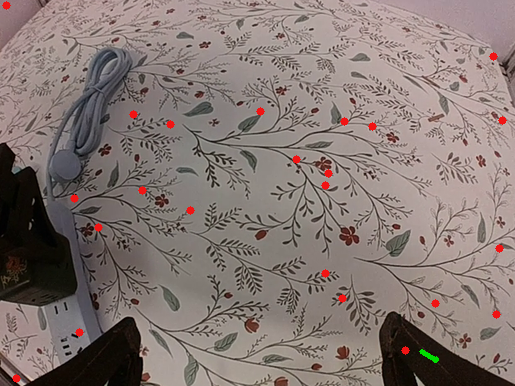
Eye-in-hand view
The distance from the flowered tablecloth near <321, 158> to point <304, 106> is 2.7 inches.
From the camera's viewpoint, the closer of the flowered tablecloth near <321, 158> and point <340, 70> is the flowered tablecloth near <321, 158>.
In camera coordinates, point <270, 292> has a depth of 9.0 inches.
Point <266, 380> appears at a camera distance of 7.8 inches.
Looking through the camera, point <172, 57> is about 13.8 inches away.
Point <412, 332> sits 2.9 inches from the camera.
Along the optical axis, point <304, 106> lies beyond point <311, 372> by 4.1 inches.
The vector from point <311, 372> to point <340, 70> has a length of 13.2 inches.
